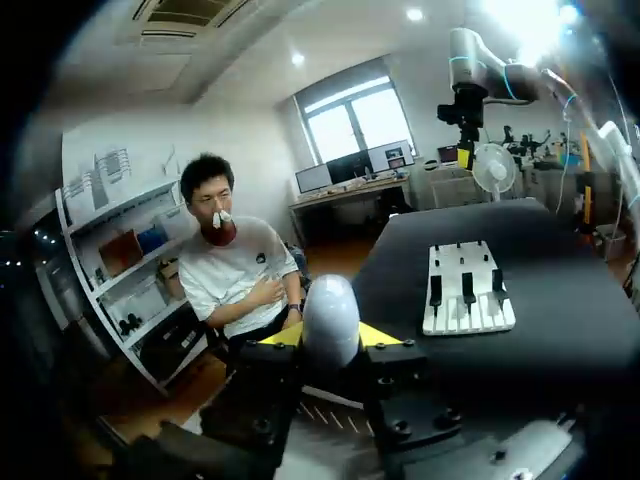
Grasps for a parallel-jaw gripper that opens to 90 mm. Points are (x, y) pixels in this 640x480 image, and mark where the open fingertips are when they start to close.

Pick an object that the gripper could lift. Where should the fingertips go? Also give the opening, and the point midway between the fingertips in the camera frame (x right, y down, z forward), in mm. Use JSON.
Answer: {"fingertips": [[455, 293], [479, 291]], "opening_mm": 47, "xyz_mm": [241, 83, 304]}

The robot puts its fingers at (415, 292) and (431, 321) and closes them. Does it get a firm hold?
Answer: No

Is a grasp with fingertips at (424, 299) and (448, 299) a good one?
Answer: Yes

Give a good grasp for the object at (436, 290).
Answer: [[425, 302], [447, 301]]

